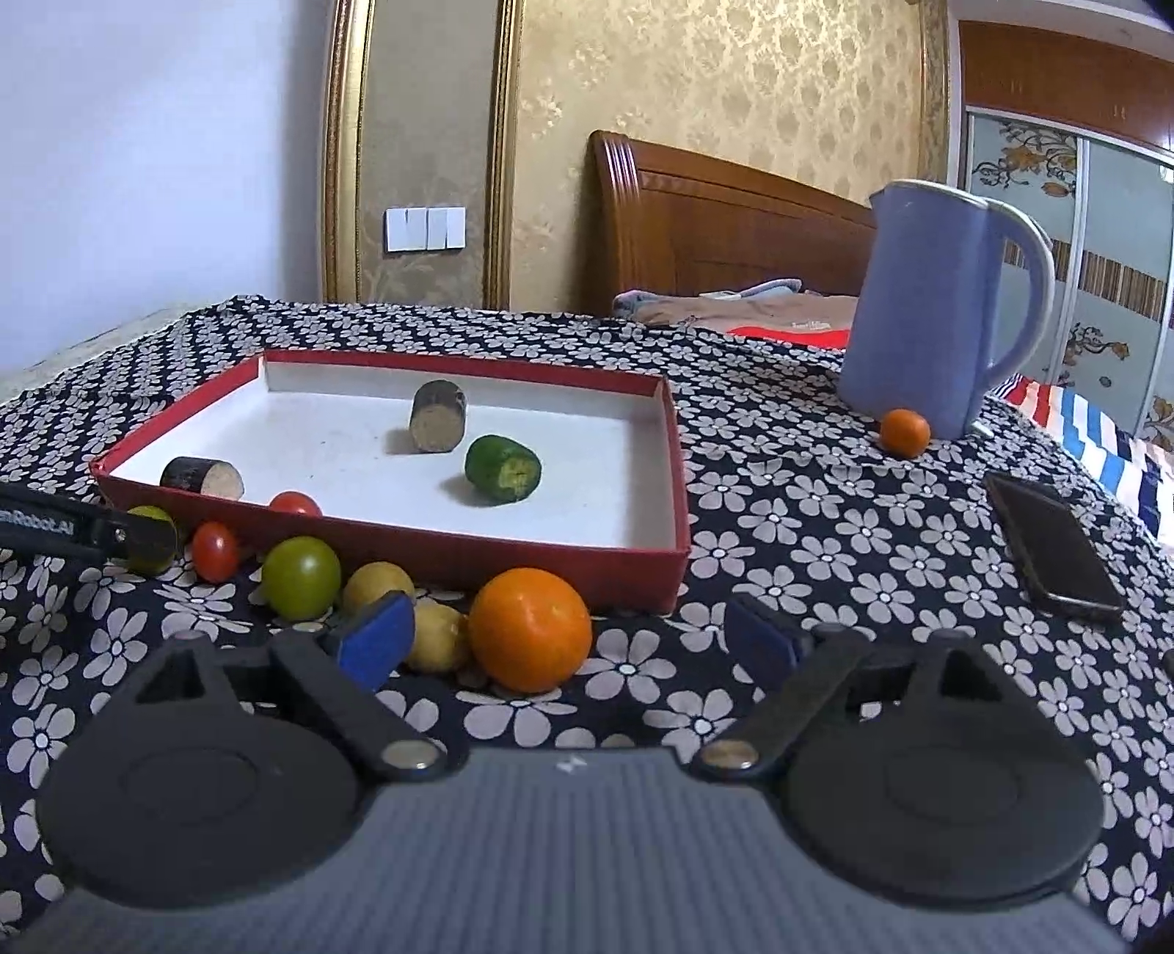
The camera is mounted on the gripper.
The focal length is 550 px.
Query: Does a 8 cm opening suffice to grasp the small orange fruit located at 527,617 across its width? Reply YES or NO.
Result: YES
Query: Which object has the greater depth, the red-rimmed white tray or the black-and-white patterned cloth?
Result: The red-rimmed white tray
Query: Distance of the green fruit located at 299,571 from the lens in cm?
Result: 19.1 cm
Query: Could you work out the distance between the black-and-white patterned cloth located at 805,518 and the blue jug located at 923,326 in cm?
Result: 26.9 cm
